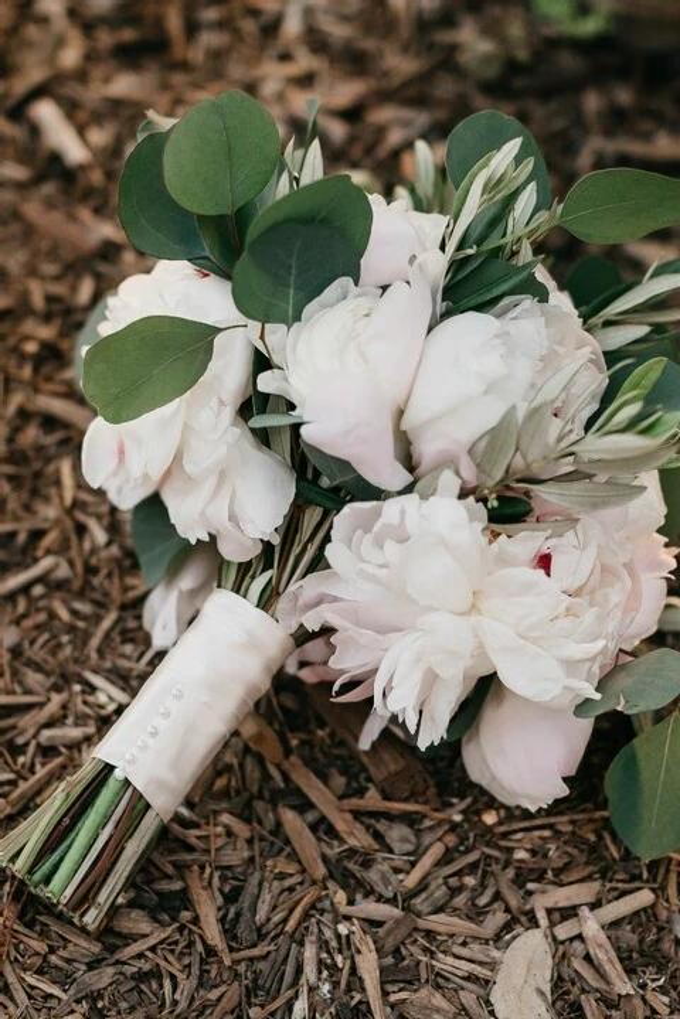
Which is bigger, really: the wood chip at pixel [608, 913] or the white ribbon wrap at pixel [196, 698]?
white ribbon wrap
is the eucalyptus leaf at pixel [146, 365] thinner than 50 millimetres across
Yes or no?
Yes
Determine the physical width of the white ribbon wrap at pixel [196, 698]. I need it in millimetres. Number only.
42
